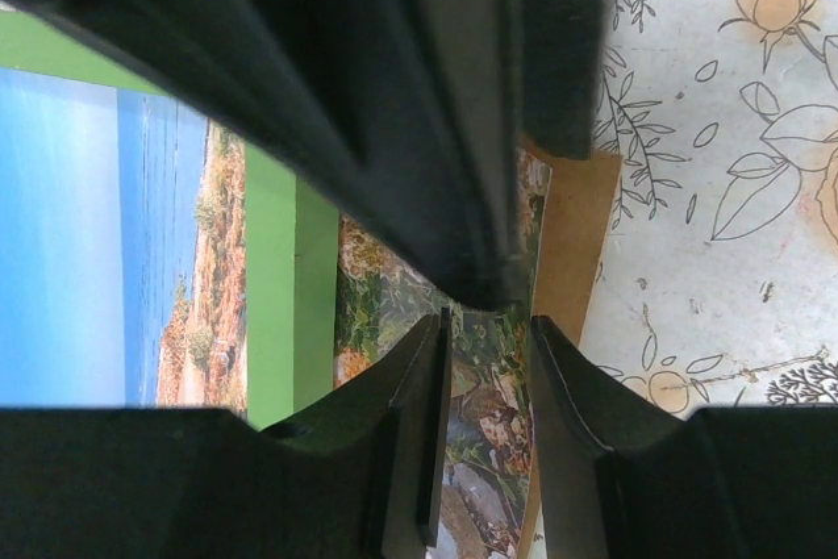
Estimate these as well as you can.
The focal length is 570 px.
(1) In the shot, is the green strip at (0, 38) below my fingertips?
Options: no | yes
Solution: no
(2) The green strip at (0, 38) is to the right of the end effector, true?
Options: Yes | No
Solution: No
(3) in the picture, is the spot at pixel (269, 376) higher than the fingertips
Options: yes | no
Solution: no
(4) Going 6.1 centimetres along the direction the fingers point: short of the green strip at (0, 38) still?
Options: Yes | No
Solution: Yes
